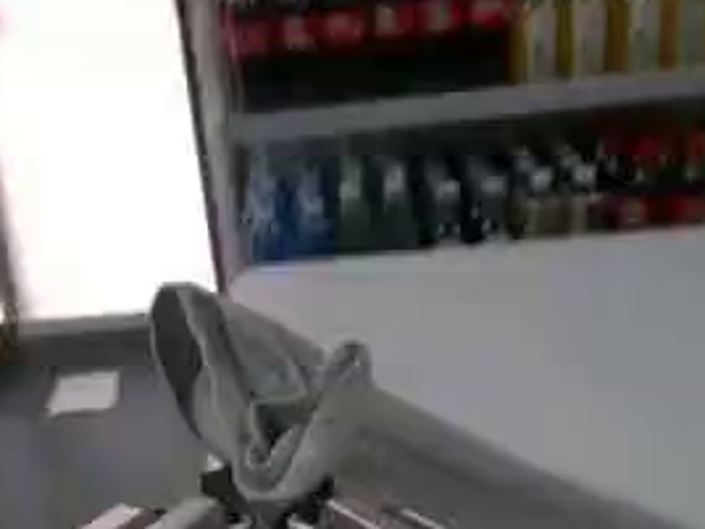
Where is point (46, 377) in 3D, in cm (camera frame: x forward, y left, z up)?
(202.8, 74.6, -27.6)

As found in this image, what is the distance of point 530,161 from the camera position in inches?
58.74

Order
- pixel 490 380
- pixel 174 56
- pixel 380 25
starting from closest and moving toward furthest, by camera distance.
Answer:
pixel 490 380 → pixel 380 25 → pixel 174 56

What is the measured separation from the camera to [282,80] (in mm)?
1357

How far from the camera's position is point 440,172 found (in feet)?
4.872

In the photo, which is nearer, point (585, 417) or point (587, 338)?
point (585, 417)

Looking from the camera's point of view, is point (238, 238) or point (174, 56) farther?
point (174, 56)

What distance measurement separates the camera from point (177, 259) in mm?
2108

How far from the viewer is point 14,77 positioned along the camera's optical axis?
1.912 m

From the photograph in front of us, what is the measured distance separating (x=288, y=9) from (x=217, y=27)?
11.6cm

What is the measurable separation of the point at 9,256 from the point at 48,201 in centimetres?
17.4

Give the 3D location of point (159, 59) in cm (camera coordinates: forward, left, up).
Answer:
(192.5, 43.9, 46.4)

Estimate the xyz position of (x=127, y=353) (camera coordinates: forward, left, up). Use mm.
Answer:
(2093, 558, -221)

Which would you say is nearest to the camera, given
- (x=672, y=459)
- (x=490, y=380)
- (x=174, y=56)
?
(x=672, y=459)

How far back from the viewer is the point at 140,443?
5.788 feet

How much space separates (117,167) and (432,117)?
0.938m

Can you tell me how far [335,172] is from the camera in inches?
59.90

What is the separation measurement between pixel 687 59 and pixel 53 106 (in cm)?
131.3

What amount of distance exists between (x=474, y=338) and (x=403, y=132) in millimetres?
1074

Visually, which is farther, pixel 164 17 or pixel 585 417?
pixel 164 17

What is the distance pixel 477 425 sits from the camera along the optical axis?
1.466ft

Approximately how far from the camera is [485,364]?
1.647 ft

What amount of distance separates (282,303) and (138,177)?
1521 millimetres
